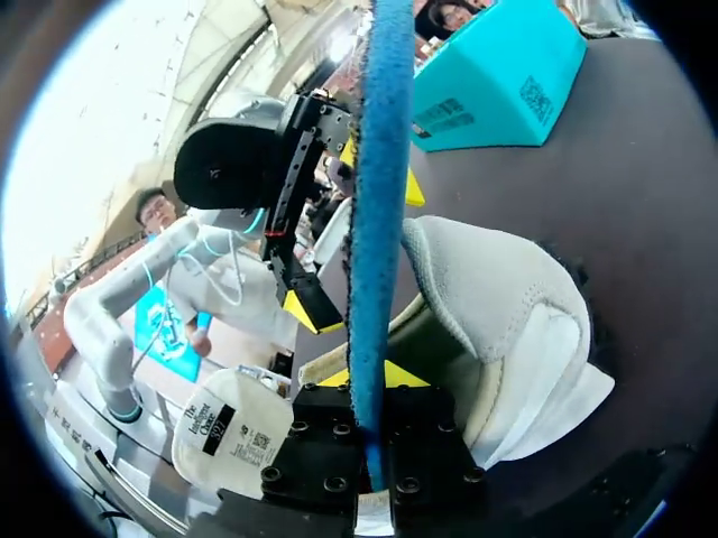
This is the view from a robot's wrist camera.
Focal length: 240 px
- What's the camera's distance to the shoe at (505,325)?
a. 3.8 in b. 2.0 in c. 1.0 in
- b.
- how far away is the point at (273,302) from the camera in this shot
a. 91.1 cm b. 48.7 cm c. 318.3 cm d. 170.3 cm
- a.
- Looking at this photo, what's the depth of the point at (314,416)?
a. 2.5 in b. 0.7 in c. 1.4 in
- a.
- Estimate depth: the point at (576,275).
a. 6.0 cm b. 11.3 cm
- b.
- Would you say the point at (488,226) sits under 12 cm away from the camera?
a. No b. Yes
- a.
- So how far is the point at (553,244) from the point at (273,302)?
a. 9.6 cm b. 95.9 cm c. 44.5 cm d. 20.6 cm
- b.
